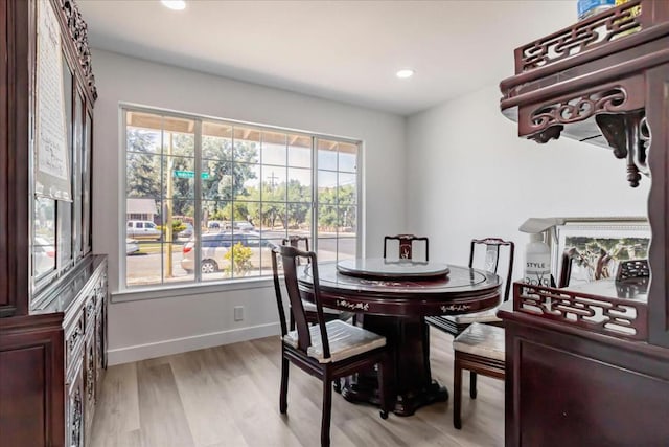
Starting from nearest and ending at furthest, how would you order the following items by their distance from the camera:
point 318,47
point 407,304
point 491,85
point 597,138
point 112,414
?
point 597,138
point 407,304
point 112,414
point 318,47
point 491,85

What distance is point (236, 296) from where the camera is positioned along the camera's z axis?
354 cm

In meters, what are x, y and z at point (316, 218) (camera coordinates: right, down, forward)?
(-0.22, -0.06, 4.15)

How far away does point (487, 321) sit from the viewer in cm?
246

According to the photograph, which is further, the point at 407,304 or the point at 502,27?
the point at 502,27

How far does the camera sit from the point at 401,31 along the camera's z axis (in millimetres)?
2594

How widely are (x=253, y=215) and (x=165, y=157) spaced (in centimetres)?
99

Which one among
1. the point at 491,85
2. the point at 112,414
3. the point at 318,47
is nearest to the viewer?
the point at 112,414

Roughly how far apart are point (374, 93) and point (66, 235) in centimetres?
312

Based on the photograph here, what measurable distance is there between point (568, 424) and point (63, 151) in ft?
6.79

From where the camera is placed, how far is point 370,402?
2318 millimetres

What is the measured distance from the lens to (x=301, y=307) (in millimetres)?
1939

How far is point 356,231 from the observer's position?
450 cm

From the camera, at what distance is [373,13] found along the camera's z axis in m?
2.36

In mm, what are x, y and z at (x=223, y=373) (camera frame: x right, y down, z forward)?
(-883, 1185, 2799)

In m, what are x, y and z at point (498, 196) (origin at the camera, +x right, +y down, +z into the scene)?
(1.66, -0.28, 3.59)

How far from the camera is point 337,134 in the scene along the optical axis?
164 inches

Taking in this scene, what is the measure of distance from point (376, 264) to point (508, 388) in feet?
5.87

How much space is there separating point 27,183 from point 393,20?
2304mm

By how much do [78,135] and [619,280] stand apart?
283 centimetres

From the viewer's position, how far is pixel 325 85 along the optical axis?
11.9ft

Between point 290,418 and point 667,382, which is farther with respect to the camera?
point 290,418
